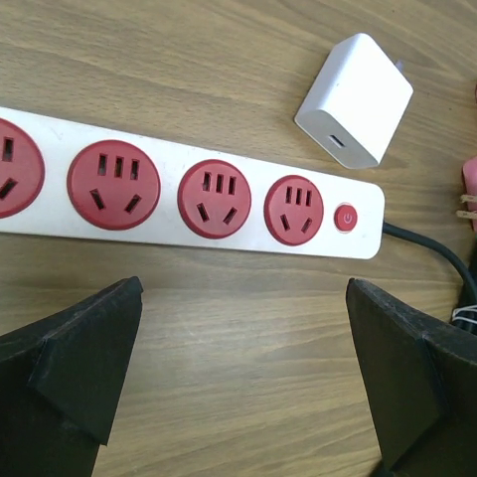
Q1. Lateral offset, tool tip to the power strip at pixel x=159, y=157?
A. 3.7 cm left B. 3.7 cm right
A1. A. 3.7 cm left

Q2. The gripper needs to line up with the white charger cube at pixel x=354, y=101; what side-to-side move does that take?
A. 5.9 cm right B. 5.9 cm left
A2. A. 5.9 cm right

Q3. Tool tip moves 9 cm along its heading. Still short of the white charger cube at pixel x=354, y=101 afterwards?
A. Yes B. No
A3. A. Yes

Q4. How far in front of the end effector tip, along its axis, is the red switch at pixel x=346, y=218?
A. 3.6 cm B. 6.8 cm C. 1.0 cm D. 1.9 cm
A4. B. 6.8 cm

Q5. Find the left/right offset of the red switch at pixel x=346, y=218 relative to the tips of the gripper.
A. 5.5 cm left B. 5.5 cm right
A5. B. 5.5 cm right

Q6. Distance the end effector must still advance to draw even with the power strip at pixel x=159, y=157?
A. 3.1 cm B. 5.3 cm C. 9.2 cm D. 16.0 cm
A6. B. 5.3 cm

